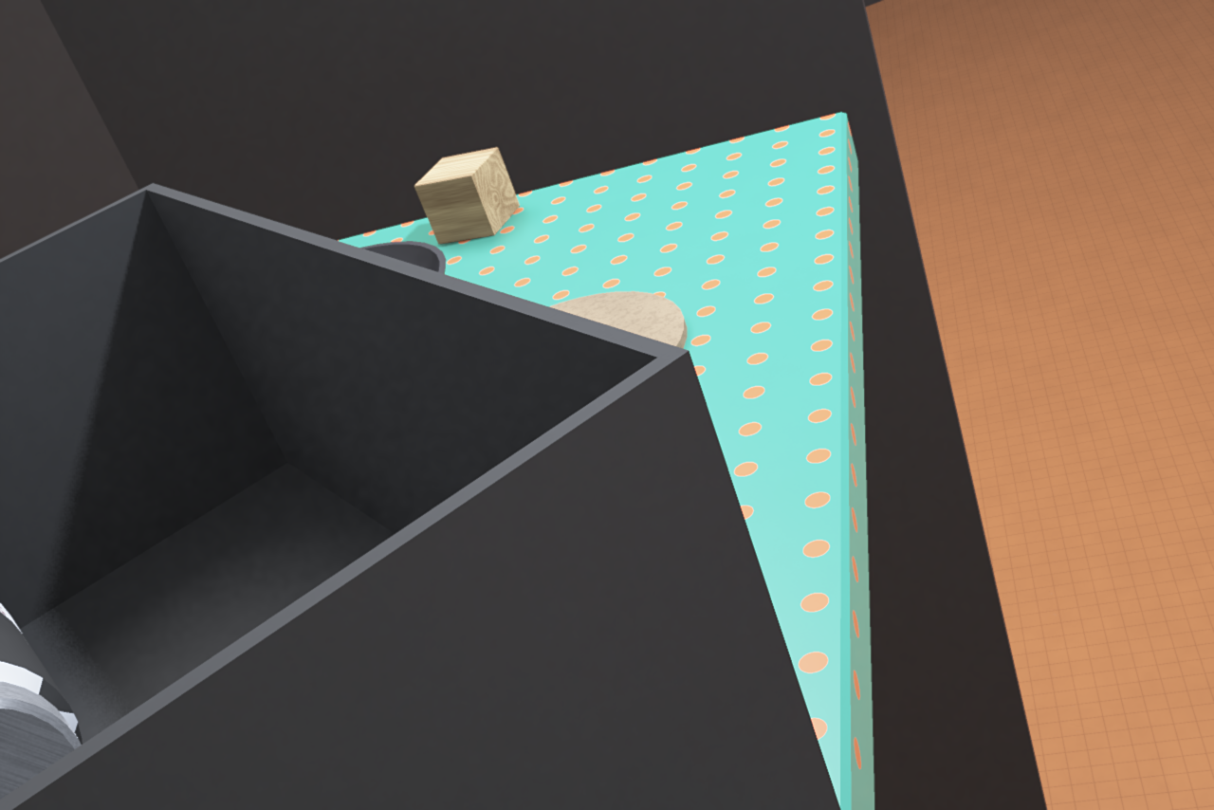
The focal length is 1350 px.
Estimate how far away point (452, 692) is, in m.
0.224
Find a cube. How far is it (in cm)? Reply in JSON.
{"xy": [468, 196], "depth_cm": 66.4}
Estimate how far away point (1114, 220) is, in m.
2.423
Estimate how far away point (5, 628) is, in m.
0.382
